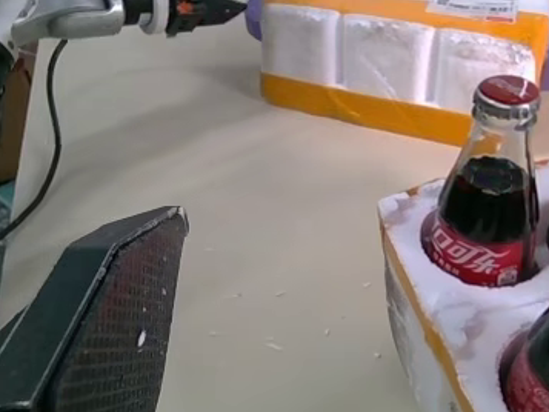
### Looking at this photo, what's the depth of point (x=71, y=282)?
7.2 cm.

### Looking at this photo, what's the depth of point (x=546, y=382)?
22.0 cm.

### Looking at this photo, what's the depth of point (x=523, y=292)?
27.8 cm.

